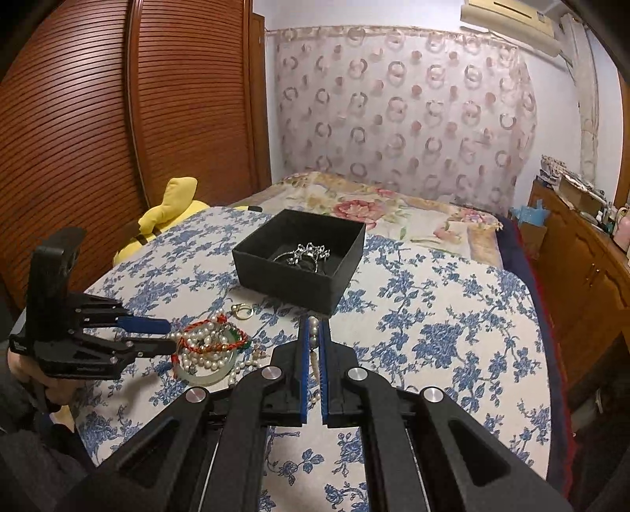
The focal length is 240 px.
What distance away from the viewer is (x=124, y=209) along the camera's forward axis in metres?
0.718

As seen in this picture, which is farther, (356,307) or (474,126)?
(474,126)

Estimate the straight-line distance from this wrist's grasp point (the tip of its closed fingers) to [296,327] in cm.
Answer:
13.1

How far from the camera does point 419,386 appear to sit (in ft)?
0.619

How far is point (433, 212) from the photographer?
3.783 feet

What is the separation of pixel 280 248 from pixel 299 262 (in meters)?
0.056

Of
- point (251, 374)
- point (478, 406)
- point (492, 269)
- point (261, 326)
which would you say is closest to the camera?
point (251, 374)

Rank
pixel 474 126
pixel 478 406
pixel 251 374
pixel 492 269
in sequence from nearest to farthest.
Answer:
pixel 251 374
pixel 478 406
pixel 492 269
pixel 474 126

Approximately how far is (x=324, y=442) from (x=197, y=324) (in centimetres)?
17.1

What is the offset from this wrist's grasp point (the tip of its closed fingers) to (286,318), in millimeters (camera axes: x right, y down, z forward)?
(-32, 22, 137)

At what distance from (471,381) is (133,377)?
352 millimetres

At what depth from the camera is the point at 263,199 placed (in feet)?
3.864

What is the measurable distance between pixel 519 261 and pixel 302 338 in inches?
44.72

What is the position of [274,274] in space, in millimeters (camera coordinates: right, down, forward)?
(-43, 9, 264)

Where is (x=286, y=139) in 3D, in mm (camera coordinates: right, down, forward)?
(-267, -1237, 2138)

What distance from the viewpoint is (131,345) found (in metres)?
0.159

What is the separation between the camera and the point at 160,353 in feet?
0.609

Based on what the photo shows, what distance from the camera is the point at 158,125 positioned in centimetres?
69.5

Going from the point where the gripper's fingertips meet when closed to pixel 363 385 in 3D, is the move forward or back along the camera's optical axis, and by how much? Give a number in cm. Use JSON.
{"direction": "back", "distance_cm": 5.6}

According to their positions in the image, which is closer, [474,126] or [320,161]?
[474,126]

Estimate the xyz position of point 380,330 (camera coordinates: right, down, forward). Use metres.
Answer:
(0.072, 0.069, 0.247)

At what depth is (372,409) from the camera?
6.2 cm

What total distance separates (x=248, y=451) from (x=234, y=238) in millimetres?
397

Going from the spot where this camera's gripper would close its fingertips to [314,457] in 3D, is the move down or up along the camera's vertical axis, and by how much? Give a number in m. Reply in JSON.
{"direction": "down", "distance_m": 0.111}

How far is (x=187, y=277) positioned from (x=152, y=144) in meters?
0.768

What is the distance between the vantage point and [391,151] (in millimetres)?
1820

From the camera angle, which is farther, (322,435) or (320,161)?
(320,161)
